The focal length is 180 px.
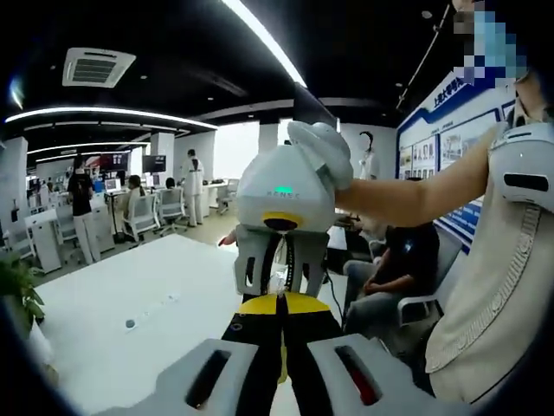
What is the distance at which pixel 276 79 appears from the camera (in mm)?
2868

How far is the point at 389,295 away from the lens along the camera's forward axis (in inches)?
33.19

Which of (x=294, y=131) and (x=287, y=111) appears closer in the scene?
(x=294, y=131)

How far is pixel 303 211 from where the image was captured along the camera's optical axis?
0.117 meters

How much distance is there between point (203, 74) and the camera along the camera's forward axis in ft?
7.925

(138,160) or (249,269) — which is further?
(138,160)

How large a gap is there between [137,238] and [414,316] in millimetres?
3275

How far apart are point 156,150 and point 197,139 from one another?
5.381 ft

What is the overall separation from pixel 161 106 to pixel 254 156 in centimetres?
316.2

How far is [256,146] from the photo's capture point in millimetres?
5363

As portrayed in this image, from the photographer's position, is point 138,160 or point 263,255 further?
point 138,160

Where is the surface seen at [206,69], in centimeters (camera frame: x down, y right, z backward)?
(-232.2, -124.8, -224.6)

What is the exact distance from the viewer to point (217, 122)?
5.366 metres

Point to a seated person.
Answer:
(398, 260)

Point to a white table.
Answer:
[130, 295]

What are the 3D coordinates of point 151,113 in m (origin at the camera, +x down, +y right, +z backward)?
(-2.243, -3.069, -3.097)

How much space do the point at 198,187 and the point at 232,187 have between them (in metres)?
1.458

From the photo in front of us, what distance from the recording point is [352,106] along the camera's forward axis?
3.239 m

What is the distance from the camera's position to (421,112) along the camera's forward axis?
2.017 metres
